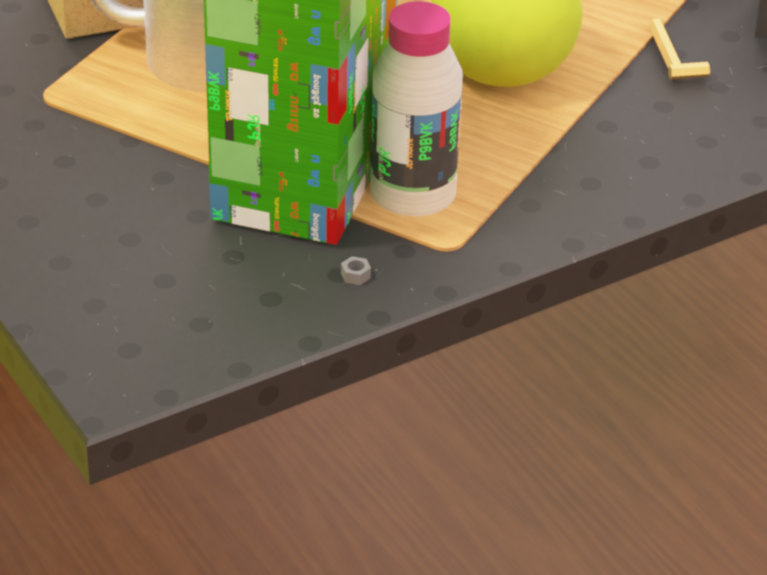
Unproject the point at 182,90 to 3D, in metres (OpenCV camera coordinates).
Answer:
(-0.109, -0.107, 1.214)

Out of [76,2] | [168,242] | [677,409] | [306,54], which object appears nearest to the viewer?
[306,54]

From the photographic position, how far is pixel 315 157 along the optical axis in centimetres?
108.0

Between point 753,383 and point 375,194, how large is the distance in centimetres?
116.0

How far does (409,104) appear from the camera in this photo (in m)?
1.09

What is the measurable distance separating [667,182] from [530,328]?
112.6cm

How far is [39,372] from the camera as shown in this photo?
40.72 inches

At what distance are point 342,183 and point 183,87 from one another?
15.8cm

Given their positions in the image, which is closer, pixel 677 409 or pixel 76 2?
pixel 76 2

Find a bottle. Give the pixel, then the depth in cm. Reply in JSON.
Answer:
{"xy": [416, 113], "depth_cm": 109.1}

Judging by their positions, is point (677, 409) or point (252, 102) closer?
point (252, 102)

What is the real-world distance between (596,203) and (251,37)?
0.21 meters

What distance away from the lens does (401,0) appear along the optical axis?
1.29 m

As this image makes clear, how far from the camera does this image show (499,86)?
1210 millimetres

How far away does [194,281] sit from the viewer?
1.09 m

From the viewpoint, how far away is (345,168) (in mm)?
1095

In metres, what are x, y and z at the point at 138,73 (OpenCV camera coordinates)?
(-0.134, -0.118, 1.225)

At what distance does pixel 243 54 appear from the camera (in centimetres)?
105.5
